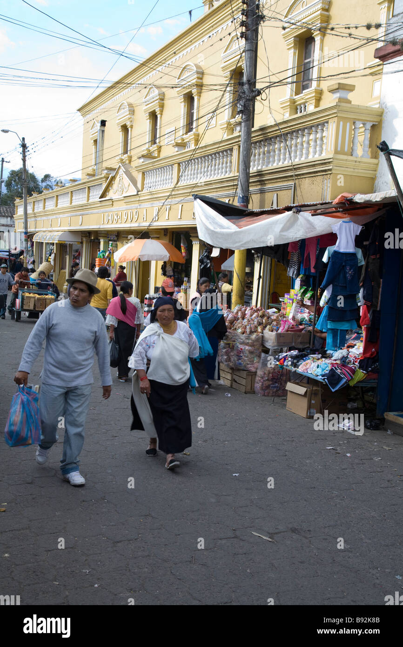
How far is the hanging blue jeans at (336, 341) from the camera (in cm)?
813.3
